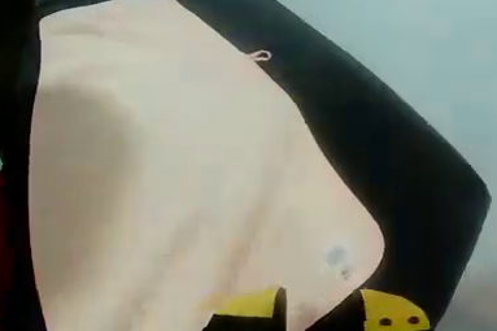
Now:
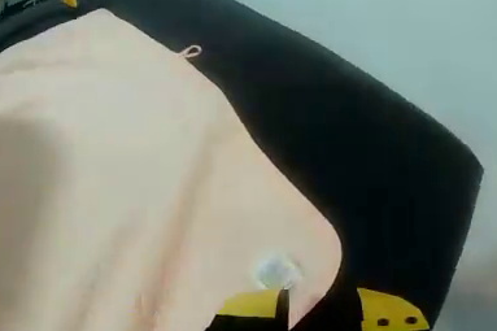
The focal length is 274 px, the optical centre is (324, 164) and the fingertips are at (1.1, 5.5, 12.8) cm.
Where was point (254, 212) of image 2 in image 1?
[322, 212]
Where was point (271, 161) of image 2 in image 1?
[335, 170]
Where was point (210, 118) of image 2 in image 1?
[281, 123]
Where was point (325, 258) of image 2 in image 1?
[373, 259]
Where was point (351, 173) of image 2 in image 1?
[394, 191]
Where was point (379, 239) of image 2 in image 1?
[412, 247]
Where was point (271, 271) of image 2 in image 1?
[331, 267]
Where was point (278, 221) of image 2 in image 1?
[339, 224]
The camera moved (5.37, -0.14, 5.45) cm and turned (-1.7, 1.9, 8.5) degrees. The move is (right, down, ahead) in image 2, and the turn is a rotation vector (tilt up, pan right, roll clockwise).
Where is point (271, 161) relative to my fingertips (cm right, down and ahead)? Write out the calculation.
Match in image 1: (335, 170)
Lens distortion: small
With the camera's turn undone = (335, 170) rotated by (1.7, -1.9, -8.5) degrees = (326, 161)
Shift in x = 326 - 271 = 55 px
Pixels from centre = 326 - 324 = 2 px
Depth = (focal length * move right - pixels from centre * move ahead) / shift = (274 * 5.37 - 2 * 5.45) / 55 = (1471.38 - 10.9) / 55 = 1460.48 / 55 = 26.6 cm
Right of the camera = (x - centre x) * depth / focal length = (271 - 324) * 26.6 / 274 = -5.1 cm
Down from the camera = (y - centre y) * depth / focal length = (161 - 164) * 26.6 / 274 = -0.3 cm
Offset = (right, down, depth) - fingertips = (-5.1, -0.3, 26.6) - (1.1, 5.5, 12.8) = (-6.2, -5.8, 13.8) cm
Would the fingertips close on that exact spot? no
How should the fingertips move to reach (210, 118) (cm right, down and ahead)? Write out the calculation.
Match in image 1: (281, 123)
Lens distortion: too large to triangulate
Depth ~ 27.5 cm
Right of the camera ~ -12.3 cm
Down from the camera ~ -4.9 cm
Offset = (right, down, depth) - fingertips = (-12.3, -4.9, 27.5) - (1.1, 5.5, 12.8) = (-13.4, -10.4, 14.7) cm
Would the fingertips close on that exact spot? no
